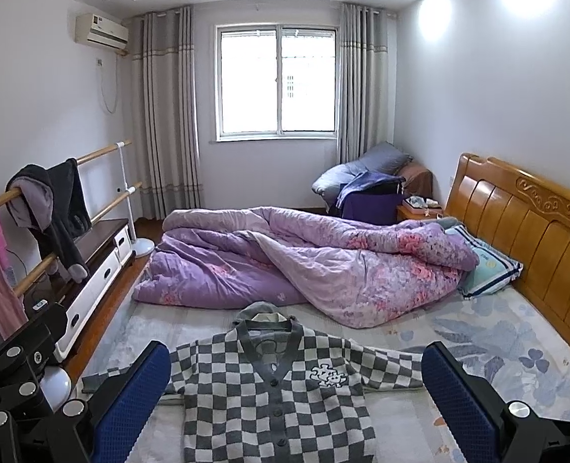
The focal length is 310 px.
closer: the point at (548, 306) or the point at (164, 11) ... the point at (548, 306)
extra depth of the point at (166, 61) over the point at (537, 167) ... 1.456 metres
d(the point at (537, 167), the point at (548, 306)) ... 0.722 metres
nearest to cam (the point at (180, 315)|the point at (177, 384)) ... the point at (177, 384)
the point at (269, 362) depth estimate ... 0.910 metres
straight-line distance the point at (166, 61) to the point at (177, 384) ... 3.016 metres
measured distance the point at (180, 315) to the point at (269, 362) ... 0.437 metres
